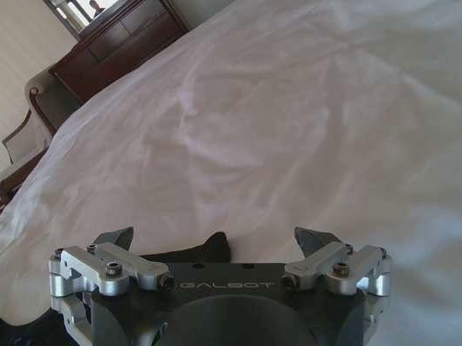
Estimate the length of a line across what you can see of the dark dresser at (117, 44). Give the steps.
Physical size ≈ 112.5 cm
Edges: (63, 83), (171, 6)
Size in pixels = sqrt((171 - 63)^2 + (83 - 6)^2) = 133 px
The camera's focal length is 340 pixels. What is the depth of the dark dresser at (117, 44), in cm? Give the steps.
Depth = focal length * physical size / size in pixels = 340 * 112.5 / 133 = 287.6 cm
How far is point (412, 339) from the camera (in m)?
0.147
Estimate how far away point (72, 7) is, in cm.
305.1
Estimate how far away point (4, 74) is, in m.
3.349
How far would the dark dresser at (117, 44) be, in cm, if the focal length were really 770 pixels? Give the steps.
Depth = focal length * physical size / size in pixels = 770 * 112.5 / 133 = 651.3 cm
